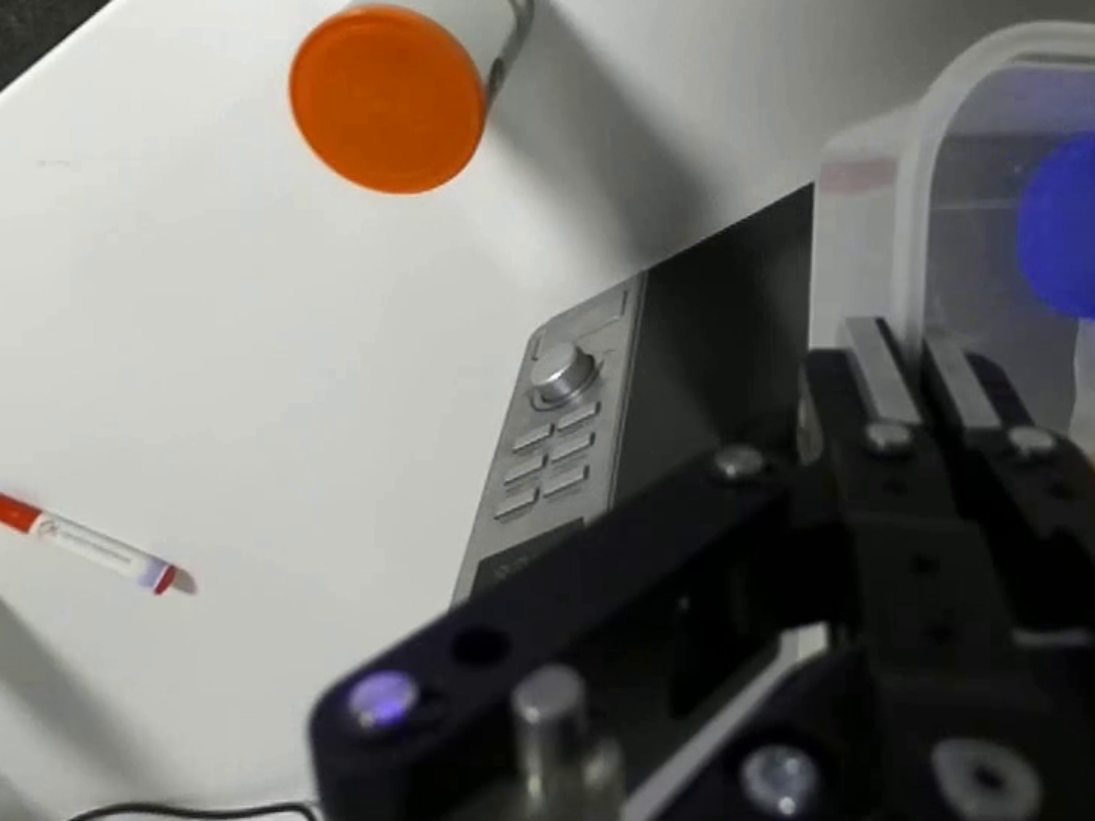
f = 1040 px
- I'm wondering whether the orange lid at (389,99) is less wide than 100 mm. Reply YES or NO.
- YES.
- Tell me the distance from the viewpoint to the orange lid at (389,99).
- Approximately 403 mm.
